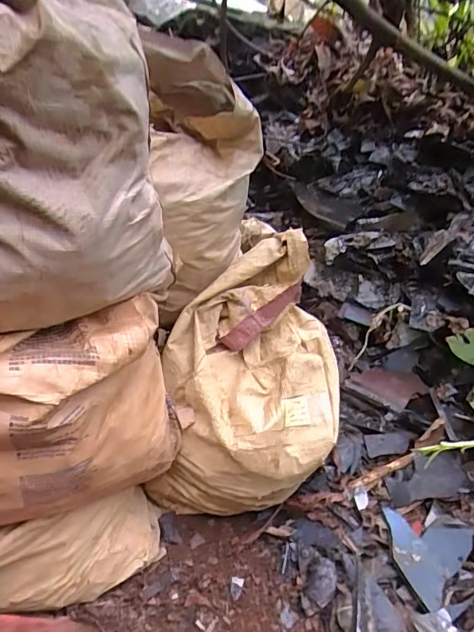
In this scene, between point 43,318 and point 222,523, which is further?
point 222,523

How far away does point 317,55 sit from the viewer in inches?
44.05

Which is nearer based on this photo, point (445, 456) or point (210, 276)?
point (210, 276)

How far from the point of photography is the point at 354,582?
70.6 centimetres

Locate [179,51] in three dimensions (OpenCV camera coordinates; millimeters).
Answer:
(-89, -411, 702)

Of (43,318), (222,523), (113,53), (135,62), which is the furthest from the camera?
(222,523)

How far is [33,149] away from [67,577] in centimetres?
55.8

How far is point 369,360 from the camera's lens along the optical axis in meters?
0.988

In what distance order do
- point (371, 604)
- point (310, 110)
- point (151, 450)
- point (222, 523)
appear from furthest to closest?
point (310, 110), point (222, 523), point (371, 604), point (151, 450)

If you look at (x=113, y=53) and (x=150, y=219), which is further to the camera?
(x=150, y=219)

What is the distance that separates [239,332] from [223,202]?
205mm

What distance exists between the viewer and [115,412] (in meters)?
0.552

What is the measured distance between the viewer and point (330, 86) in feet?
3.475

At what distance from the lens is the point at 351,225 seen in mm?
1074

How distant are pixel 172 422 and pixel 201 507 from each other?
17.8 cm

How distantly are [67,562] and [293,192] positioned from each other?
0.975 metres

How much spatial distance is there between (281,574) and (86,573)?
0.311 m

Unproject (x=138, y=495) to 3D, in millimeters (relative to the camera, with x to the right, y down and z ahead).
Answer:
(-162, 296, 745)

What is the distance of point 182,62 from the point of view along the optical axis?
717mm

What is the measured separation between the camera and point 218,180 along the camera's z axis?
699mm

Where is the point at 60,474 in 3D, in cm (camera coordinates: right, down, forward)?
(-19.8, 17.8, 50.9)

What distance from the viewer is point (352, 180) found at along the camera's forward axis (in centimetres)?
109.3

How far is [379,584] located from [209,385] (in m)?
0.412
